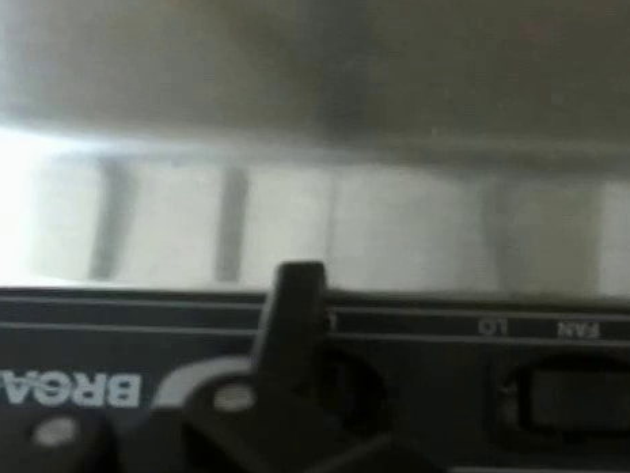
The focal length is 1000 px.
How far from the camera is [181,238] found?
0.178 metres

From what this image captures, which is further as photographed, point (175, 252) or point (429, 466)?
point (175, 252)

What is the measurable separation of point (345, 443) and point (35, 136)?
0.335ft

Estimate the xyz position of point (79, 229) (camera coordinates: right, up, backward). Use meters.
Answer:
(-0.041, 0.001, -0.180)

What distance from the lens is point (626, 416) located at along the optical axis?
16.0 cm

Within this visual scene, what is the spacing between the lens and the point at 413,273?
0.173 meters

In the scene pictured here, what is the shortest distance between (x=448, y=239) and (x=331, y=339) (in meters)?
0.027

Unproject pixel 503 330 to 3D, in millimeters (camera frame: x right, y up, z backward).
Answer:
(32, -16, -169)

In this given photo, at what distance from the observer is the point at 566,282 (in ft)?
0.559

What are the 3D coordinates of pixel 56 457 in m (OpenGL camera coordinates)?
(-0.026, -0.022, -0.106)

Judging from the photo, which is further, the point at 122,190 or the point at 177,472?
the point at 122,190

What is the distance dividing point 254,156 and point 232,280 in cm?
2.2

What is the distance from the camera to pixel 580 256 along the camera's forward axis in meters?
0.171

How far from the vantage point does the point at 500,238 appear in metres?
0.173

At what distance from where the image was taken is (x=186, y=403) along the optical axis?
11.7 cm

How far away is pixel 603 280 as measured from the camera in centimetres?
17.0

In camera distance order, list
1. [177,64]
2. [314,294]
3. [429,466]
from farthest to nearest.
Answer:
[177,64]
[314,294]
[429,466]

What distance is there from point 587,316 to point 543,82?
4.1cm

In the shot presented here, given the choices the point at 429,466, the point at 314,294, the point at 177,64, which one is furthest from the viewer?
the point at 177,64

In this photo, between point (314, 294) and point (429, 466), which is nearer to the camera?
point (429, 466)

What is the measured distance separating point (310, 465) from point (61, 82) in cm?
9.7

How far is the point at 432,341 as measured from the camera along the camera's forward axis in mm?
170

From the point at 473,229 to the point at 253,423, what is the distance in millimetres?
75
